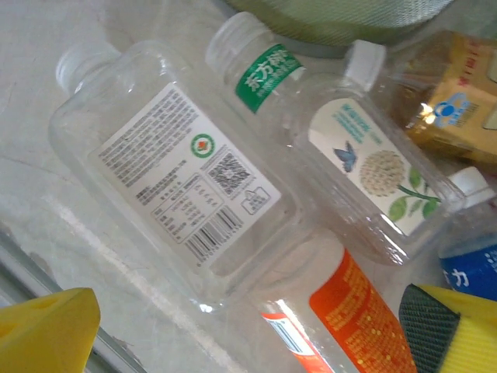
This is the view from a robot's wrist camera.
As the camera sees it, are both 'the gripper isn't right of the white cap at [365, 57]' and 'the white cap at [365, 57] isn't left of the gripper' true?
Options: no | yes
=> yes
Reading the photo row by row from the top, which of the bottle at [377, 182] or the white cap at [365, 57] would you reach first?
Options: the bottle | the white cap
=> the white cap
